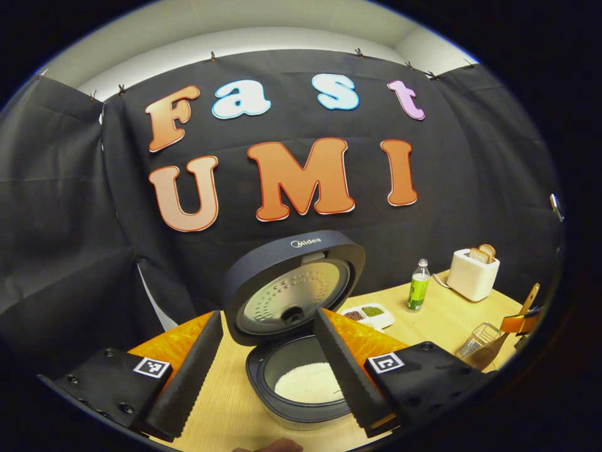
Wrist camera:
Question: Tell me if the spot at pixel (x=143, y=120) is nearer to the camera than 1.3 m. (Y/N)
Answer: Y.

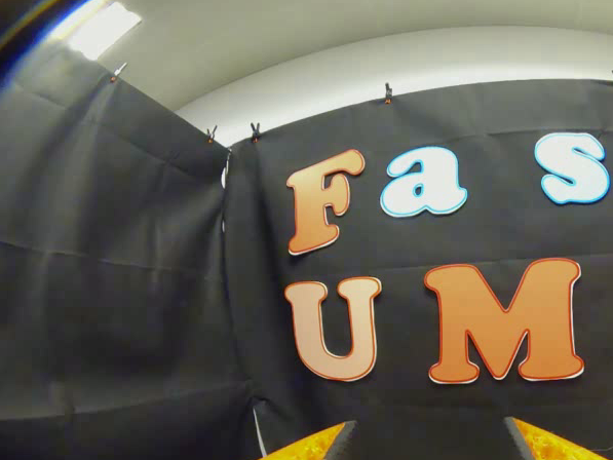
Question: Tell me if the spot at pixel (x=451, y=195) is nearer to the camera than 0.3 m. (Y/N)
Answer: N.

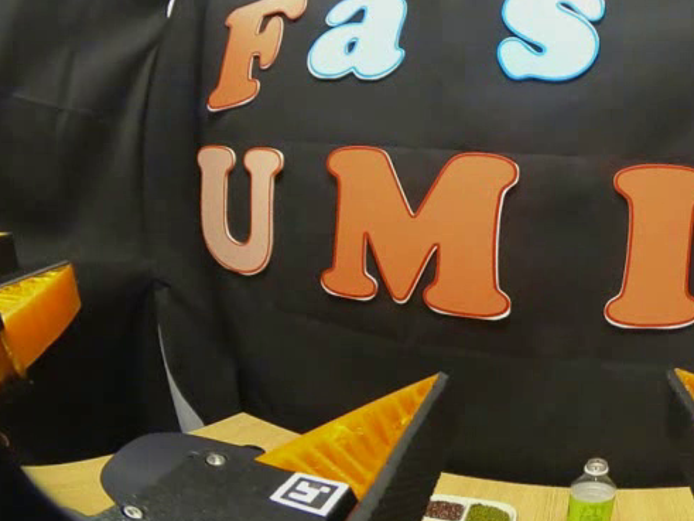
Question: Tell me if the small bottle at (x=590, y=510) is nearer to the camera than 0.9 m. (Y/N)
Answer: Y.

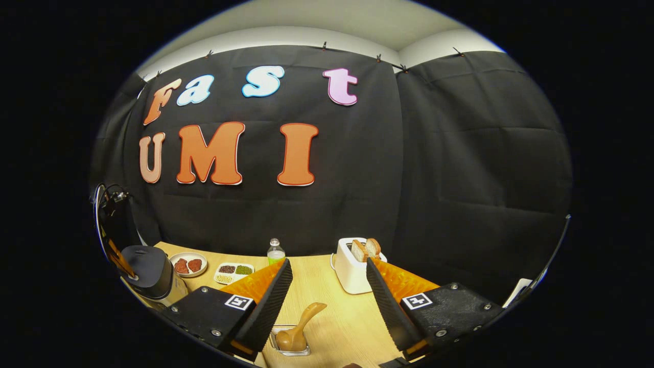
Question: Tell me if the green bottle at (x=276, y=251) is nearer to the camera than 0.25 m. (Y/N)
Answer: N.

